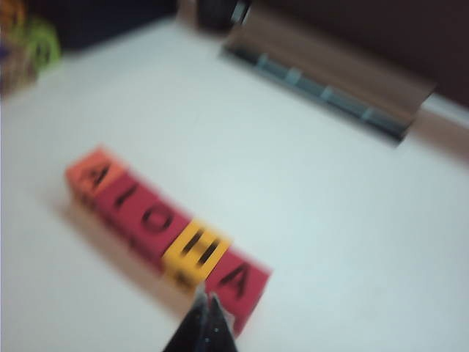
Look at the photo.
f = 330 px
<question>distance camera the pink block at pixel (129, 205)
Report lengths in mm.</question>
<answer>Approx. 353 mm</answer>
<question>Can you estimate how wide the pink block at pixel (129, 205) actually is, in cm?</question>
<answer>Approx. 5.5 cm</answer>
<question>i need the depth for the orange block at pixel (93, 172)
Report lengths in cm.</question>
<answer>Approx. 37.5 cm</answer>
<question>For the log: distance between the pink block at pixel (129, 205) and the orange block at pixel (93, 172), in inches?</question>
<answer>Approx. 2.5 in</answer>
